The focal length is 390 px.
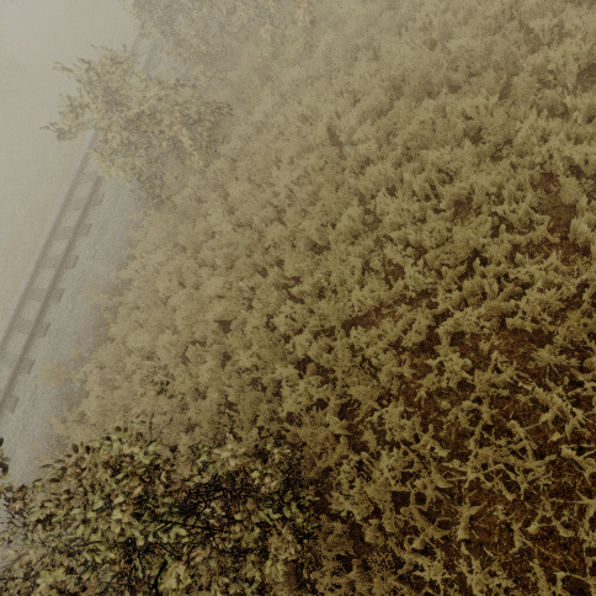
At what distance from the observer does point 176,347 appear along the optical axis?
345 inches

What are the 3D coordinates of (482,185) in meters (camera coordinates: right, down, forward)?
(2.83, -1.70, 5.97)

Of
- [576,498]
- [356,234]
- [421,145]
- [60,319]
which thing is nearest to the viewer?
[576,498]

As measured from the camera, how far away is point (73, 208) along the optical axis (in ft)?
44.1

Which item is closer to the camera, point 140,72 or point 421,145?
point 421,145

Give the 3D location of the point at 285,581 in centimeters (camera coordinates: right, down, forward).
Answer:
(-18, 411, 539)

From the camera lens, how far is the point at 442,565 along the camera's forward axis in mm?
4527

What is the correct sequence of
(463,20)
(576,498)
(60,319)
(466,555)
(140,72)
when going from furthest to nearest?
1. (60,319)
2. (140,72)
3. (463,20)
4. (466,555)
5. (576,498)

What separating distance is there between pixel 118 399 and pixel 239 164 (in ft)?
20.2

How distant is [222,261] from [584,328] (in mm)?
7025

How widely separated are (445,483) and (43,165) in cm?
2038

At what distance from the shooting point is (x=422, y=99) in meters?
7.79

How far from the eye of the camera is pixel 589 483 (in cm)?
399

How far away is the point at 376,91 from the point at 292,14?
3.90 m

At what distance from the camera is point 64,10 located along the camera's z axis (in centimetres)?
2652

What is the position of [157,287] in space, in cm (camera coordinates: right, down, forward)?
(-330, -20, 973)

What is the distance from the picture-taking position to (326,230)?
7.44 meters

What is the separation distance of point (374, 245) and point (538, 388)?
3.65 meters

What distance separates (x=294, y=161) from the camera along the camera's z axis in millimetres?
8673

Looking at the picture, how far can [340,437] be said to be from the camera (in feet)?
18.7

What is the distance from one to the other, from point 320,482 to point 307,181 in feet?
19.1

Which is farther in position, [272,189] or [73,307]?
[73,307]

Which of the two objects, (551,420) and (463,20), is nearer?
(551,420)
